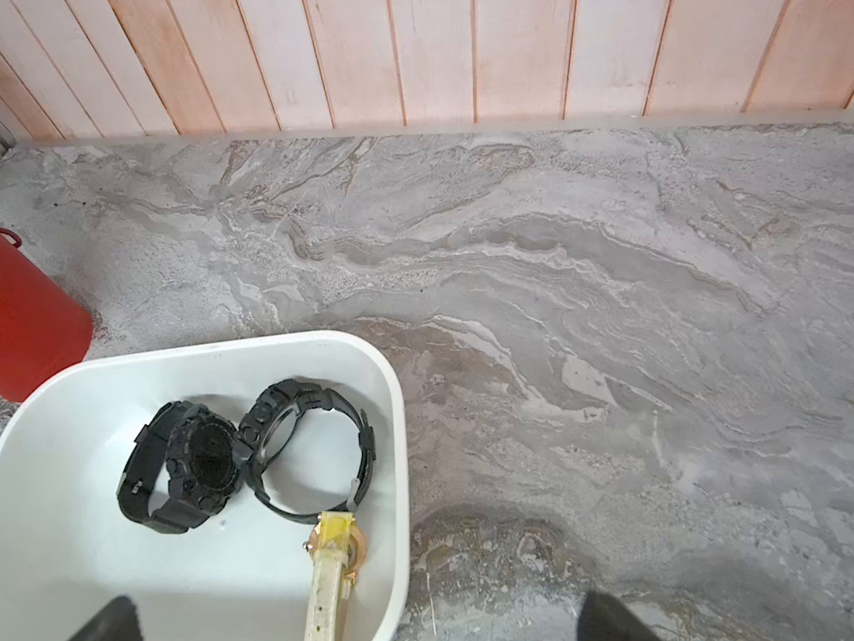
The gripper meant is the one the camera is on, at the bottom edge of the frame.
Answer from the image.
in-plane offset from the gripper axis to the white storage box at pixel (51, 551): left by 7.8 inches / down by 6.1 inches
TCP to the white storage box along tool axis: 6.1 inches
